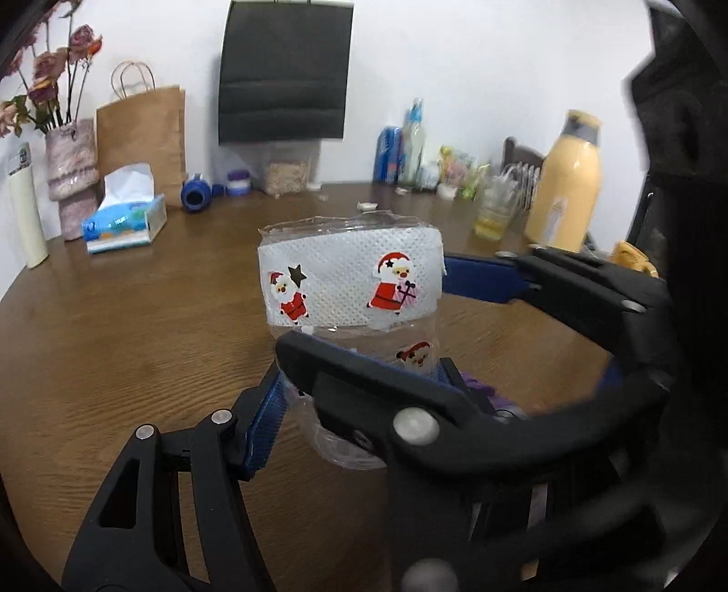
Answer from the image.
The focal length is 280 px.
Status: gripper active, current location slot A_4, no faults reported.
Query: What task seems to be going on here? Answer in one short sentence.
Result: A gripper is picking up or moving a clear plastic item with a Santa-patterned band.
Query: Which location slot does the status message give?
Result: Slot A_4
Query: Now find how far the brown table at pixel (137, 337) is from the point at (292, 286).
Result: 8.3 inches
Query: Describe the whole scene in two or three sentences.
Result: A black gripper holds a clear plastic item with a white band decorated with Santa figures above a brown wooden table. Along the far side of the table are a vase of flowers, a pack of tissues, paper bags, bottles and a yellow thermos. The wall behind is white.
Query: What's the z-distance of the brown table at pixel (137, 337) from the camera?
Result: 7.4 inches
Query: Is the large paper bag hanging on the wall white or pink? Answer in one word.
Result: Black.
